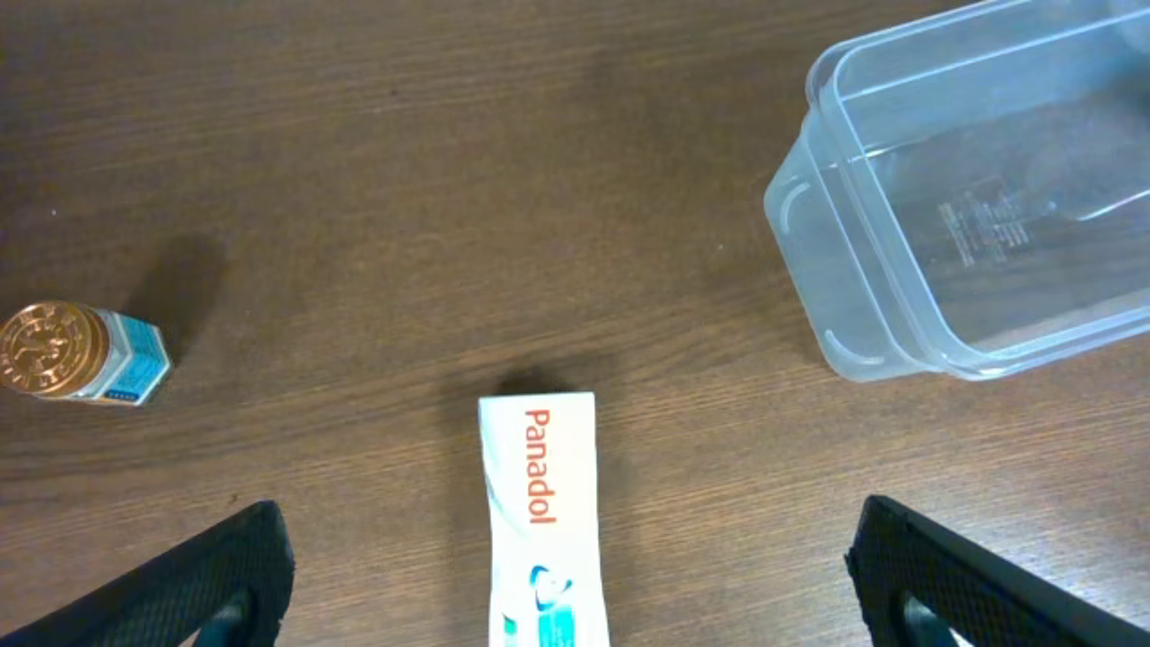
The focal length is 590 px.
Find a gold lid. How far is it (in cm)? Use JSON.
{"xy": [54, 338], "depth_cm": 23.1}
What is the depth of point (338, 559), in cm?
26.2
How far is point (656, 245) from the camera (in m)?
0.301
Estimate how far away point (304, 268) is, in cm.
29.4
